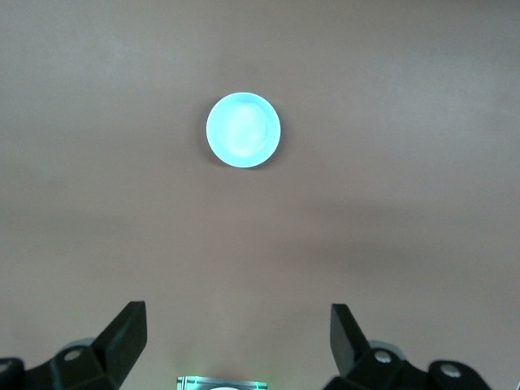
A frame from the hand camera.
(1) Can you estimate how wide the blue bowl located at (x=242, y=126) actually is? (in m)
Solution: 0.120 m, roughly.
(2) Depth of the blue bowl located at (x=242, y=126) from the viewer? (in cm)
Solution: It's 54.6 cm away.
